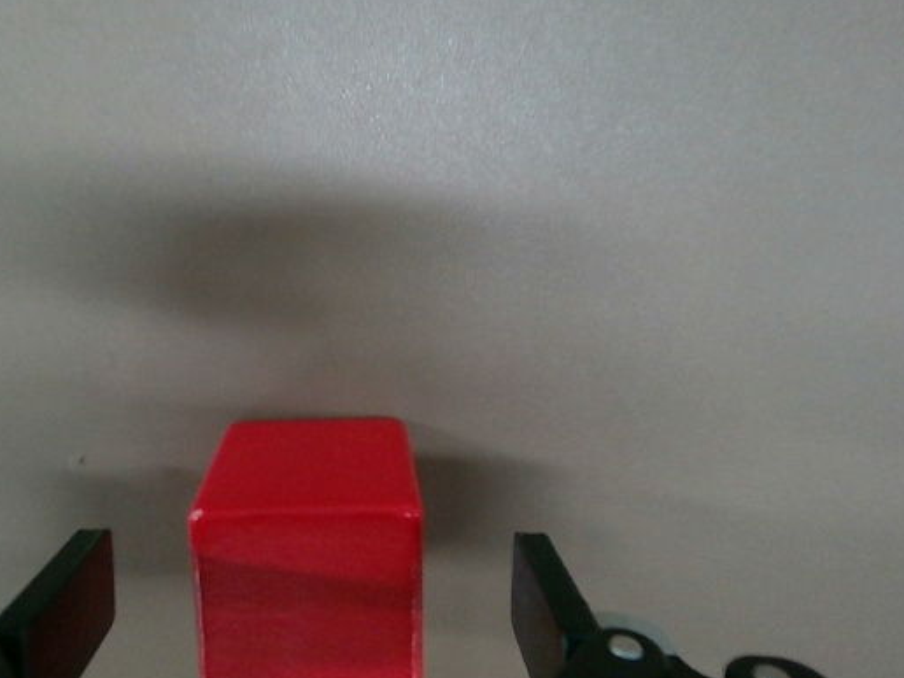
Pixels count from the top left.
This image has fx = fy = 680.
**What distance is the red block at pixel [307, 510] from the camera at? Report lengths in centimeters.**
13.0

